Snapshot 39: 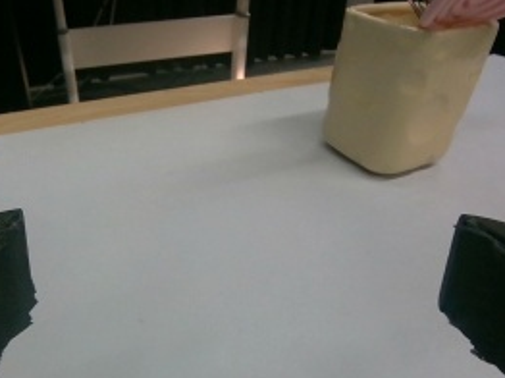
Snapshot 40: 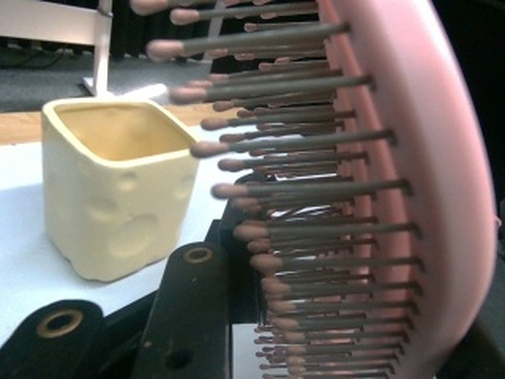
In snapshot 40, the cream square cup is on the left.
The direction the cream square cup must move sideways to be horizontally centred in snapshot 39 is left.
